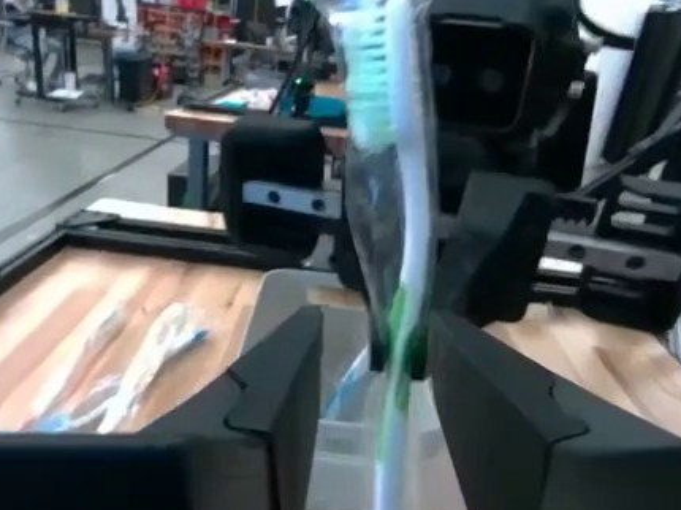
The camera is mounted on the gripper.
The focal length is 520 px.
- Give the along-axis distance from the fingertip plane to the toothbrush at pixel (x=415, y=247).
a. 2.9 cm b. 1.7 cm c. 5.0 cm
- a
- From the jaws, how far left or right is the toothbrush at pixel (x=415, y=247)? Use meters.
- 0.011 m right
